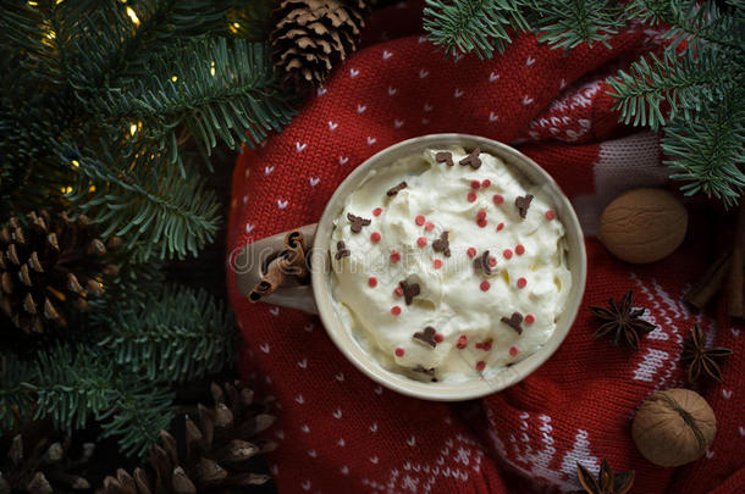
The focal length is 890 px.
The span of the walnut shell at 674,427 from edge to edge is 34 mm.
The span of the whipped cream topping at 448,265 from edge to edge is 91 mm.
The span of the white ceramic mug at 323,271 from edge to edge is 100 mm.
The span of the star anise at 622,321 from edge to edge is 27 mm.
The span of the cinnamon stick at 710,282 from edge to edge is 10 mm.
